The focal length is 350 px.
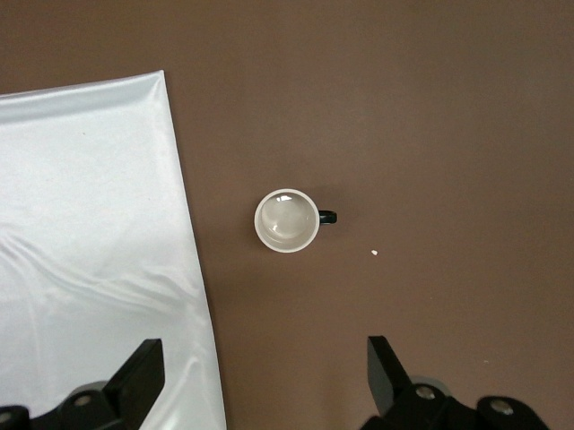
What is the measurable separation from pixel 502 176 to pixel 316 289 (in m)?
0.378

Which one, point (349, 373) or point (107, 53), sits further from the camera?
point (349, 373)

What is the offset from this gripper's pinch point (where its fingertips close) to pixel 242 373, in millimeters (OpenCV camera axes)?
(-73, 224, 460)

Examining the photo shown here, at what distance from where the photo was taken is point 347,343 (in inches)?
24.47

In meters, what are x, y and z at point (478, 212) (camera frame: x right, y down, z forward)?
(0.329, -0.006, 0.600)

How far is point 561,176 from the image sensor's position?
597 mm

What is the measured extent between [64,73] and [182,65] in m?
0.193

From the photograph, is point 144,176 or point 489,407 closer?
point 489,407

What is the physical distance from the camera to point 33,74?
0.558 m

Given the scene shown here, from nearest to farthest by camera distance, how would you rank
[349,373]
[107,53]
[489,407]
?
[489,407], [107,53], [349,373]

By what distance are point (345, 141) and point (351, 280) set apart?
0.787 feet

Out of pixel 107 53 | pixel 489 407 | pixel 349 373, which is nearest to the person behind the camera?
pixel 489 407

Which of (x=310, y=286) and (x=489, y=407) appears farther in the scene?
(x=310, y=286)

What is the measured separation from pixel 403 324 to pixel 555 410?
340mm

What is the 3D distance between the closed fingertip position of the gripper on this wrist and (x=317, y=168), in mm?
449

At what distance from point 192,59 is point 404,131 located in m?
0.370

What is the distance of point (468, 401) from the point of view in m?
0.638

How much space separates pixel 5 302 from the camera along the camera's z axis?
0.597 metres

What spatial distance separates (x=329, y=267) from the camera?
605 mm

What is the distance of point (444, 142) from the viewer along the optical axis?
58.6 centimetres

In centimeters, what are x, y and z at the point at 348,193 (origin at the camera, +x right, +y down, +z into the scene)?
(10.1, -3.8, 59.2)

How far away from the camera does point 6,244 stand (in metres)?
0.585

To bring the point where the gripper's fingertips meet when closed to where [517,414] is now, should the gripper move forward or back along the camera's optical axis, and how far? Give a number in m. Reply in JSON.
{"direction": "back", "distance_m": 0.072}

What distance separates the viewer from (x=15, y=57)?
555mm

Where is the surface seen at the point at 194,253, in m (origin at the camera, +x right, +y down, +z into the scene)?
(-0.163, 0.063, 0.595)

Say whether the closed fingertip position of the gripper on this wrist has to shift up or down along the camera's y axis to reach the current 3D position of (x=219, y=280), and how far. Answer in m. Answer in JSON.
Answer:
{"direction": "down", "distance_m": 0.052}

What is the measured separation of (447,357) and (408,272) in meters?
0.179
